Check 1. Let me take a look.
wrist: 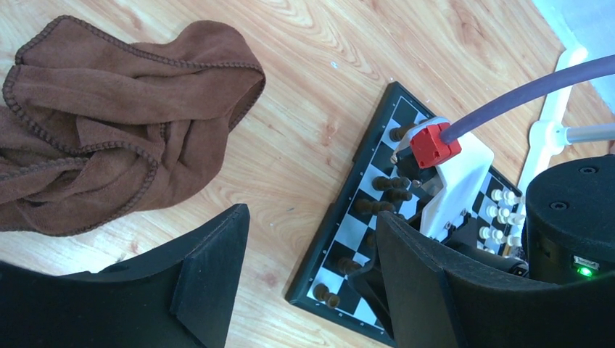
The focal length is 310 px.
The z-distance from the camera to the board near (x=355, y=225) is 34.6 centimeters.
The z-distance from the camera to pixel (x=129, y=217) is 26.8 centimeters.
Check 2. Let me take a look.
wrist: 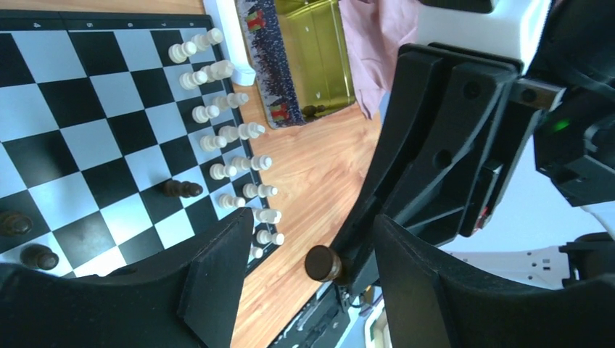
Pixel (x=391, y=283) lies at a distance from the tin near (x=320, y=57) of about 47.0 centimeters.
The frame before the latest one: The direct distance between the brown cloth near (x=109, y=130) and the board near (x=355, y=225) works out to 24.5 centimeters.
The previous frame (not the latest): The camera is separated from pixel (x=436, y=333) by 7.5 centimeters.
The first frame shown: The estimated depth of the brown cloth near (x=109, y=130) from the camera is 22.3 centimeters.
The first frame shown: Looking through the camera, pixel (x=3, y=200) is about 19.6 centimeters away.
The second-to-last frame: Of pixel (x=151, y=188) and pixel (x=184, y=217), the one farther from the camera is pixel (x=184, y=217).
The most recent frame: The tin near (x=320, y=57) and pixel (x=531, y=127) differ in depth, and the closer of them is pixel (x=531, y=127).
